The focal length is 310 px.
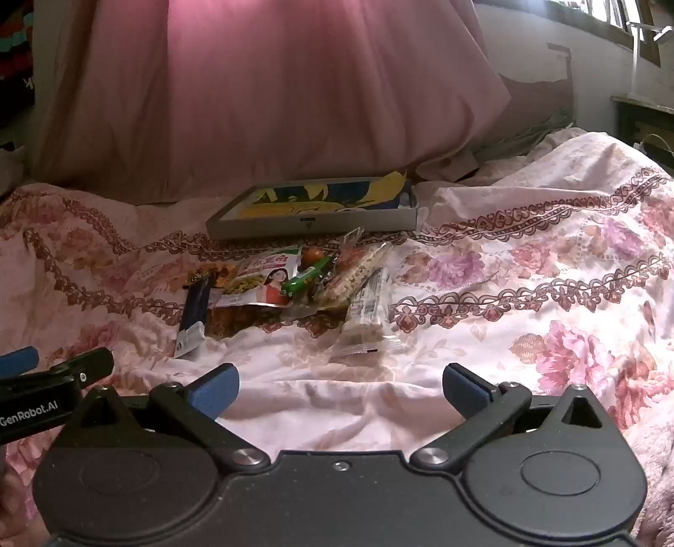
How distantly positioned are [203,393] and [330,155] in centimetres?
71.6

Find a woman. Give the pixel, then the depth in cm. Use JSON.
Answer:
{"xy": [276, 289], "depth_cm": 35.5}

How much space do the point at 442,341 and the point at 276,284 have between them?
7.70 inches

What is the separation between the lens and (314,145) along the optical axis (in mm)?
728

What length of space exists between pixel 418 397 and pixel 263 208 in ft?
1.723

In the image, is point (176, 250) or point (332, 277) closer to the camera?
point (332, 277)

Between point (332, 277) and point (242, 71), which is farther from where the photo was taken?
point (242, 71)

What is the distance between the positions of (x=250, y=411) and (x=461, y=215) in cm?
41.5

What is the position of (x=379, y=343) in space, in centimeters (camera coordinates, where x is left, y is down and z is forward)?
(-3.4, 4.8, 27.5)

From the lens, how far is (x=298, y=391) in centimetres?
24.7

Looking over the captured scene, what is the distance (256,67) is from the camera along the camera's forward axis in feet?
2.093

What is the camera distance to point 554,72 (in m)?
0.602

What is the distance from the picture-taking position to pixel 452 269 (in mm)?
386

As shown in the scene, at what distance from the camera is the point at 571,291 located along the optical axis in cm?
30.6

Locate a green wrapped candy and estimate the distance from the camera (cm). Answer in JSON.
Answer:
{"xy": [305, 279], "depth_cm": 35.7}

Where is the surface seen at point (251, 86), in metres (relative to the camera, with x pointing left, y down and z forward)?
(0.231, -0.525, 0.665)

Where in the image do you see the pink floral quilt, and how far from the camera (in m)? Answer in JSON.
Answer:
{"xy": [525, 295], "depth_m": 0.317}

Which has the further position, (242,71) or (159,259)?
(242,71)

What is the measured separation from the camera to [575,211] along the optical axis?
38.5 centimetres

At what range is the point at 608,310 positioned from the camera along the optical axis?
0.284m
